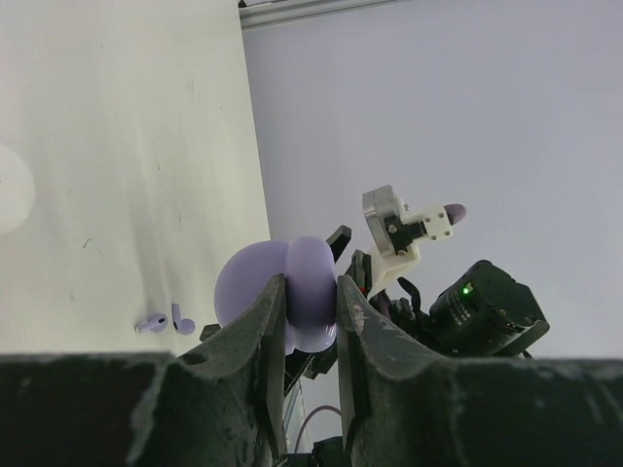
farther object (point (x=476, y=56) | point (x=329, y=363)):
Point (x=476, y=56)
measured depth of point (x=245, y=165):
0.644 m
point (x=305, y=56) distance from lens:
0.760 m
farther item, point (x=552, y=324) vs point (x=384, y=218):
Point (x=552, y=324)
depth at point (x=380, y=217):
0.255 m
